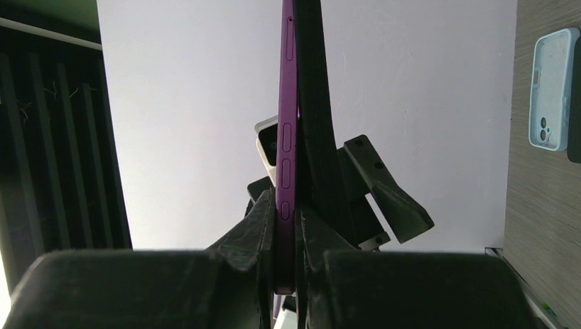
Is the pale blue case at (x=552, y=89) at a shallower depth than the black case at (x=310, y=99)? (Y/N)
N
Find the distance between the phone at (x=285, y=99) and the camera. No need to be exact. Answer in a sentence.
The phone at (x=285, y=99) has a depth from the camera of 12 cm.
Please tell me the depth of pixel (x=537, y=168) as seen from the camera. No need to be exact. Answer in a sentence.
The z-distance from the camera to pixel (x=537, y=168) is 46 cm.
